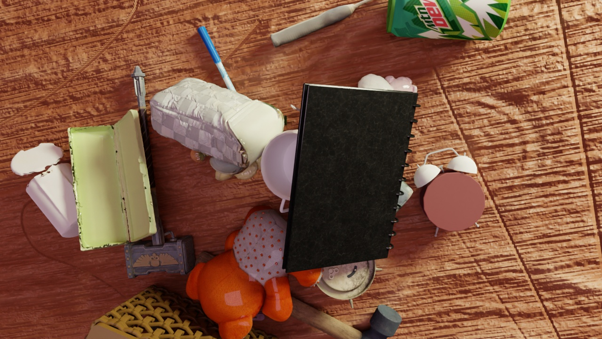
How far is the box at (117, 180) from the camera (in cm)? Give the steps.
Edges: (100, 125), (118, 245)
Actual size parallel to the image plane: about 17.8 cm
Size in the image = sqrt((118 - 100)^2 + (245 - 125)^2) = 121 px
Focal length: about 430 px
Depth = focal length * actual size / size in the image = 430 * 17.8 / 121 = 63.3 cm
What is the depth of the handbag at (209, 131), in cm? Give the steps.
Edges: (155, 94), (264, 148)
Actual size parallel to the image plane: about 17.3 cm
Size in the image = sqrt((264 - 155)^2 + (148 - 94)^2) = 122 px
Depth = focal length * actual size / size in the image = 430 * 17.3 / 122 = 61.0 cm
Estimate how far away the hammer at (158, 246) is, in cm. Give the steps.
Edges: (137, 66), (137, 276)
Actual size parallel to the image plane: about 32.6 cm
Size in the image = 276 - 66 = 210 px
Depth = focal length * actual size / size in the image = 430 * 32.6 / 210 = 66.8 cm
